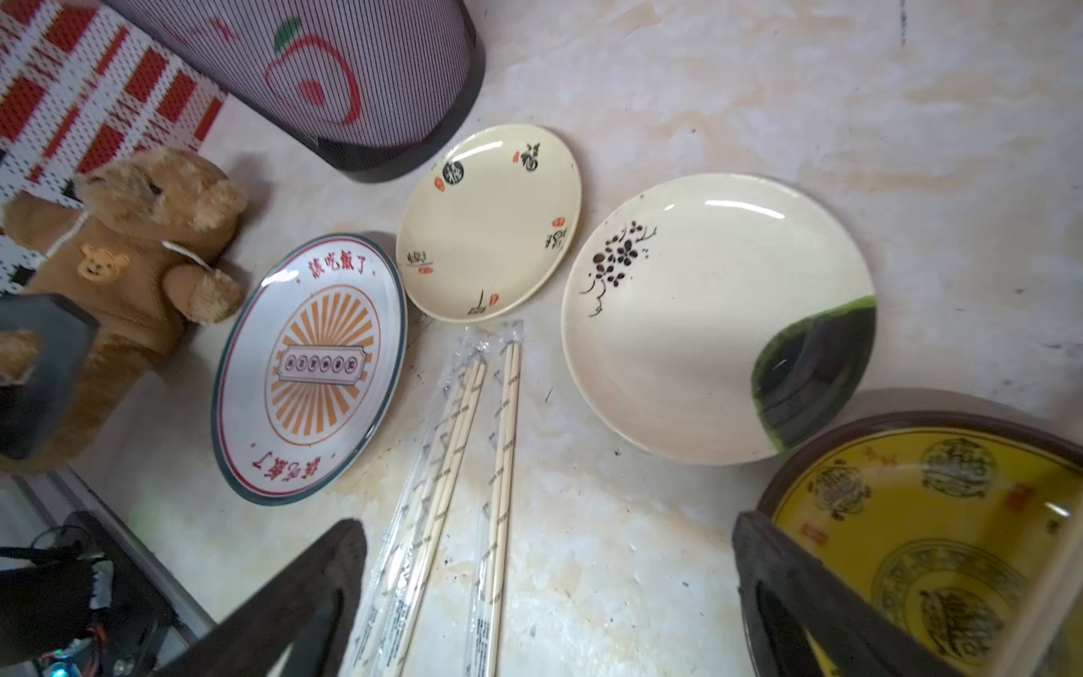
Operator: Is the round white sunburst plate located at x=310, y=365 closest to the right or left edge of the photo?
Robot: left
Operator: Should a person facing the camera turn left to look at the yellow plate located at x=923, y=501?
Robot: yes
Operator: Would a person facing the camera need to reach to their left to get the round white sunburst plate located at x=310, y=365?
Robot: no
